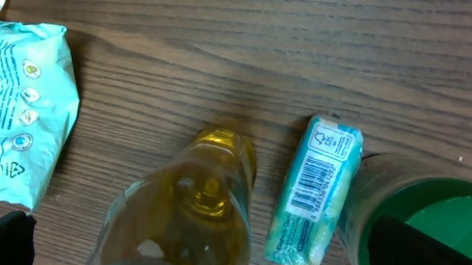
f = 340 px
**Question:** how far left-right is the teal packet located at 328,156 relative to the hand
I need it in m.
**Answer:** 0.055 m to the right, roughly.

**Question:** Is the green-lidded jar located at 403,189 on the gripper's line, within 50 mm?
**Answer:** no

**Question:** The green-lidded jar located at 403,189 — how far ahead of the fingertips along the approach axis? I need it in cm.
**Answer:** 3.9 cm or so.

